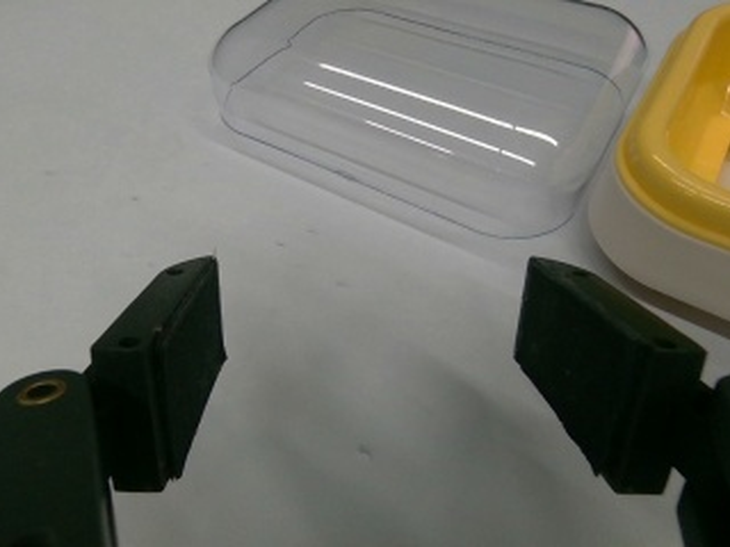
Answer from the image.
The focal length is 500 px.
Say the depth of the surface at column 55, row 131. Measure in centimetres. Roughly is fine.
18 cm
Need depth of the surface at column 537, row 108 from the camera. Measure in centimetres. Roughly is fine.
18 cm
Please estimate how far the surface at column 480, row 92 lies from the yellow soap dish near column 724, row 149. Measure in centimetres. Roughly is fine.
8 cm
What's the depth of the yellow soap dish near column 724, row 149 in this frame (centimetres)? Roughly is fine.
15 cm
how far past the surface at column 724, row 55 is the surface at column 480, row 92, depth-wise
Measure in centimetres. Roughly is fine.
3 cm
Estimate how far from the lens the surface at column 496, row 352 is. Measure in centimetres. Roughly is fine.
12 cm
